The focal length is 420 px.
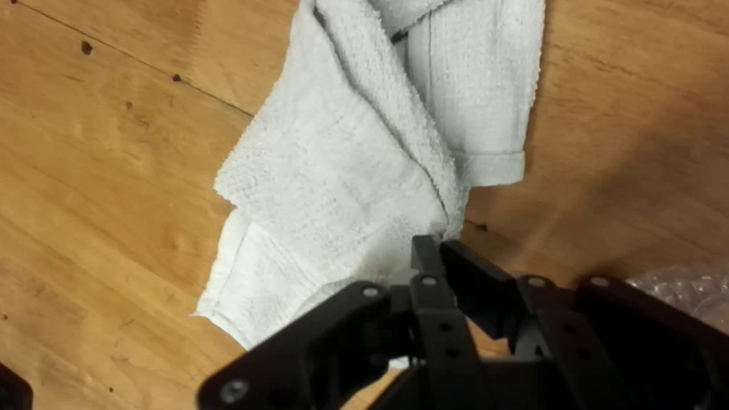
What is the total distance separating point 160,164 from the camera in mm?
294

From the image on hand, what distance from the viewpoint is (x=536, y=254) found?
223 millimetres

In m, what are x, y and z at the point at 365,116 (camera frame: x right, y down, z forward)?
(0.000, -0.040, 0.185)

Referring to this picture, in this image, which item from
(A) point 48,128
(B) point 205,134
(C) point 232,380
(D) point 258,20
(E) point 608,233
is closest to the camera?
(C) point 232,380

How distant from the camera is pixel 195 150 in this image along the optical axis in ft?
0.920

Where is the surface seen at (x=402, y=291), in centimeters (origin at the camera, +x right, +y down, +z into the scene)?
(1.1, 2.6, 13.1)

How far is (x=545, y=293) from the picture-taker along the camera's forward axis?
4.78 inches

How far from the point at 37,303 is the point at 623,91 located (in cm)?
49.1

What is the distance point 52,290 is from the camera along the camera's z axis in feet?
1.240

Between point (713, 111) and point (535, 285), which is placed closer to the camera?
point (535, 285)

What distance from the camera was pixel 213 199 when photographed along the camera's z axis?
0.939 feet

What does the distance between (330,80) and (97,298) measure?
0.307m

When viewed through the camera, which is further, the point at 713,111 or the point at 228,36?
the point at 228,36

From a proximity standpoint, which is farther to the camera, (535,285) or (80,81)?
(80,81)

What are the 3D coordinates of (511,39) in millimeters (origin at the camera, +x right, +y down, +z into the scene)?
(66, -77, 190)

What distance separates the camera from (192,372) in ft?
1.130

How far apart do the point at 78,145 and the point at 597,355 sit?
35.9 cm

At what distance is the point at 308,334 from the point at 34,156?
1.156 ft

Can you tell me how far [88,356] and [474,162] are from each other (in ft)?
1.289

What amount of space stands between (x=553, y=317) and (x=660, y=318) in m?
0.031

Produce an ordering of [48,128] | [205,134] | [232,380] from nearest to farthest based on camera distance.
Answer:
[232,380] → [205,134] → [48,128]

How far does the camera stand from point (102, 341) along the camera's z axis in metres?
0.373

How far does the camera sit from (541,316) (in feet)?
0.335
